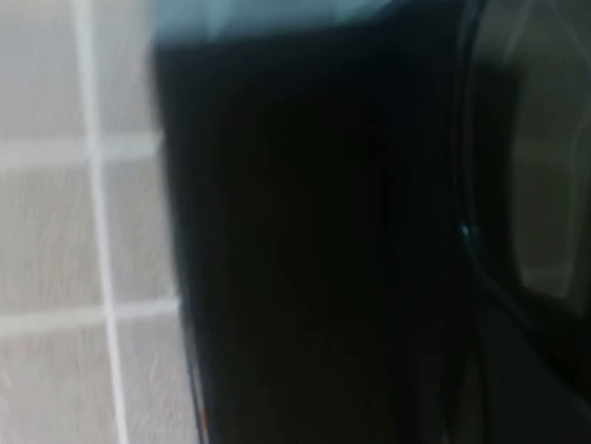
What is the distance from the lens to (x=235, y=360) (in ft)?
0.740

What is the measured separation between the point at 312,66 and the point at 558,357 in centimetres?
14.3

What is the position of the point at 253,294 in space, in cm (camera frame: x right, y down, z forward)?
(-1.3, 2.3, 22.4)

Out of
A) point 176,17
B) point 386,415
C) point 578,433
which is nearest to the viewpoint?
point 578,433

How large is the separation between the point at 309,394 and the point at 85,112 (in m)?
0.113

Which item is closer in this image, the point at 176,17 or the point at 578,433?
the point at 578,433

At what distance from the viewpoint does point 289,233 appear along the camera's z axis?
0.733 feet

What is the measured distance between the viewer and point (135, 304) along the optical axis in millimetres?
219

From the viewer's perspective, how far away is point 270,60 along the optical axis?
0.713 ft

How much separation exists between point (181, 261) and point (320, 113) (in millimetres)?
63

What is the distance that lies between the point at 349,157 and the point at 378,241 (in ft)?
0.092

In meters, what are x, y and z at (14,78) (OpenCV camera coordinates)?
(-0.082, -0.042, 0.204)

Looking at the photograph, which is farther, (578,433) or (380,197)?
(380,197)

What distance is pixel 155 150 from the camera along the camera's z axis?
0.214 m

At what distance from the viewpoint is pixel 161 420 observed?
8.88 inches

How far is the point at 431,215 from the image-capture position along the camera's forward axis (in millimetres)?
228

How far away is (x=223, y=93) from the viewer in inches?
8.51

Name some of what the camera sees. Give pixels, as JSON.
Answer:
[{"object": "glossy lens", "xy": [547, 122]}]
